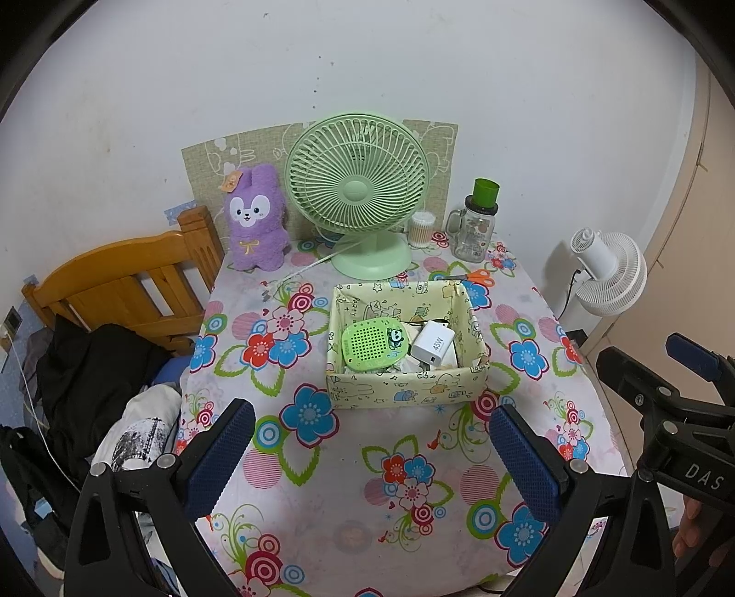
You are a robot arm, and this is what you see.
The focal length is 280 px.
1. Any idea how wide the white charger block at x=430, y=347 is? Roughly is fine. Reply in plain English.
Roughly 5 centimeters.
2. Estimate the camera's range to the green lid at x=486, y=189. Roughly is fine. Reply in plain English.
Looks like 48 centimeters.
3. Estimate the distance from the camera to the green desk fan at x=356, y=171. Roughly is fine. Reply in plain English.
I'd estimate 35 centimeters.
